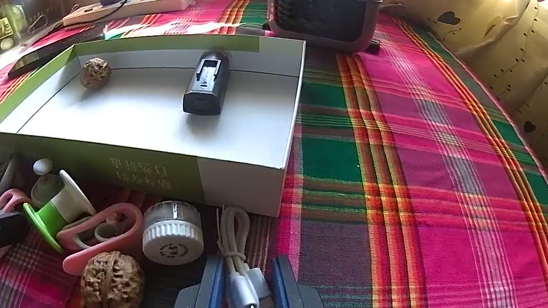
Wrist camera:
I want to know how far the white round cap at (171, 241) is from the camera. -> Its depth is about 11 cm.
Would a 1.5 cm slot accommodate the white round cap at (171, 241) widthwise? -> nope
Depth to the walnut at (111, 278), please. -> Approximately 10 cm.
